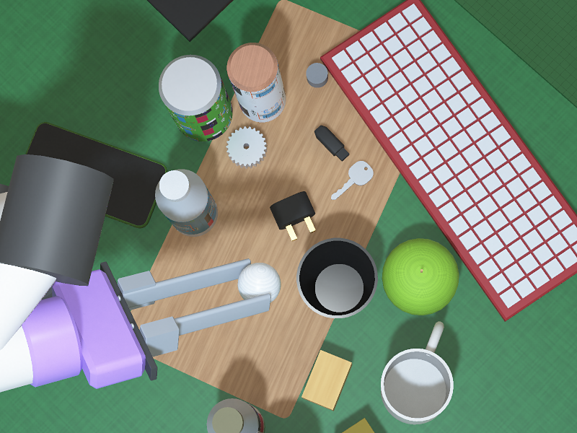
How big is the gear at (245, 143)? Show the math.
True size: about 4.6 cm
Opposite edges: (241, 127), (252, 167)
Apparent size = sqrt((252 - 241)^2 + (167 - 127)^2) = 41 px
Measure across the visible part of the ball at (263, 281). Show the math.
True size: about 3.9 cm
Opposite edges: (238, 279), (280, 283)
Apparent size = sqrt((280 - 238)^2 + (283 - 279)^2) = 42 px
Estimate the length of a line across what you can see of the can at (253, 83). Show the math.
True size: about 5.1 cm
Opposite edges: (234, 90), (280, 74)
Apparent size = sqrt((280 - 234)^2 + (90 - 74)^2) = 49 px
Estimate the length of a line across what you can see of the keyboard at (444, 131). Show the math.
True size: about 35.6 cm
Opposite edges: (369, 25), (554, 287)
Apparent size = sqrt((554 - 369)^2 + (287 - 25)^2) = 321 px
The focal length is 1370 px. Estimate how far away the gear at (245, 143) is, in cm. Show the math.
Distance = focal length * true size / apparent size = 1370 * 4.6 / 41 = 153.7 cm
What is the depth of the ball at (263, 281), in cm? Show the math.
Distance = focal length * true size / apparent size = 1370 * 3.9 / 42 = 127.2 cm
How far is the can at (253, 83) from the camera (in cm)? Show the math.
Distance = focal length * true size / apparent size = 1370 * 5.1 / 49 = 142.6 cm
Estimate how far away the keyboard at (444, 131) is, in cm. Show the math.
Distance = focal length * true size / apparent size = 1370 * 35.6 / 321 = 151.9 cm
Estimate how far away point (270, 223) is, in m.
1.514
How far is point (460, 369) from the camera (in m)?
1.472
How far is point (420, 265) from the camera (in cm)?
142.0
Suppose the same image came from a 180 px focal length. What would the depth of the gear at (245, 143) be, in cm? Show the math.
Distance = focal length * true size / apparent size = 180 * 4.6 / 41 = 20.2 cm
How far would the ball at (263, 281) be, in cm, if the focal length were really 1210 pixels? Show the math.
Distance = focal length * true size / apparent size = 1210 * 3.9 / 42 = 112.4 cm
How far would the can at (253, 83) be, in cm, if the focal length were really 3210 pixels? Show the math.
Distance = focal length * true size / apparent size = 3210 * 5.1 / 49 = 334.1 cm
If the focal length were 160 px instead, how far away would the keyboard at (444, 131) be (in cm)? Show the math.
Distance = focal length * true size / apparent size = 160 * 35.6 / 321 = 17.7 cm
